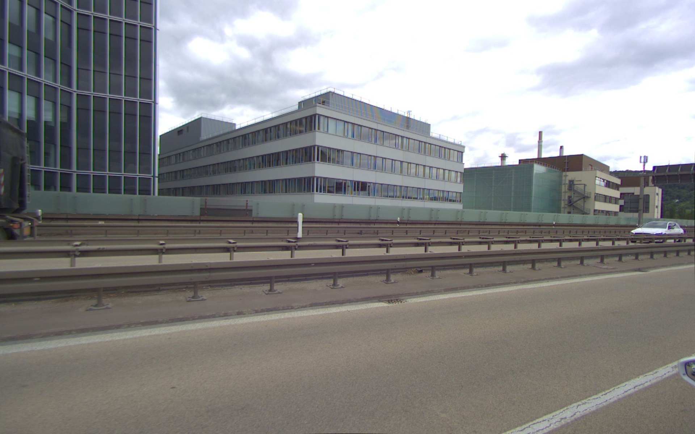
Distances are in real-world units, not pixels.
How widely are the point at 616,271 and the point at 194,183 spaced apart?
7339cm

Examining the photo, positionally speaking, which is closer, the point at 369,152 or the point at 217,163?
the point at 369,152

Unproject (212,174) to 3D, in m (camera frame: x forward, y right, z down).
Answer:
(65.16, -25.22, -7.84)

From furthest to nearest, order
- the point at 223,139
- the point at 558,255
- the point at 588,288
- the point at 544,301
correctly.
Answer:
the point at 223,139 > the point at 558,255 > the point at 588,288 > the point at 544,301

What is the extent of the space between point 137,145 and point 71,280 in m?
43.3

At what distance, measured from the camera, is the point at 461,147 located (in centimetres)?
6729

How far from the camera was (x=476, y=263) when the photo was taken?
34.1ft

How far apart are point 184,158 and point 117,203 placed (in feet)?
205

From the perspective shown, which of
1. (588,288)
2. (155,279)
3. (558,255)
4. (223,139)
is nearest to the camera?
(155,279)

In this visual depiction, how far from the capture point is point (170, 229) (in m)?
19.6

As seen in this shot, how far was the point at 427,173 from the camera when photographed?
60331 millimetres

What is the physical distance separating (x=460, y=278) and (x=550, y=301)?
2.02 m

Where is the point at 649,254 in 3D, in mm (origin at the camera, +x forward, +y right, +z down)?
(15013, 12618, 1389)

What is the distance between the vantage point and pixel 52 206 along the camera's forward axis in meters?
10.7

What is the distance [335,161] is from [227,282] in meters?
39.9

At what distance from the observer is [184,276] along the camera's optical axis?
5575mm

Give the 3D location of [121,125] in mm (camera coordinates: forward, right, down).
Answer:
(40871, -26209, -10404)

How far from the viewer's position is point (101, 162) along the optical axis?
133 feet

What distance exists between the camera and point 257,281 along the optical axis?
282 inches

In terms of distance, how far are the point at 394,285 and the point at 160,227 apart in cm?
1513

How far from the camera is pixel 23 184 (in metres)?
10.1

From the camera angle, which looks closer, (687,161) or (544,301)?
(544,301)

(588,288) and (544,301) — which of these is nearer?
(544,301)
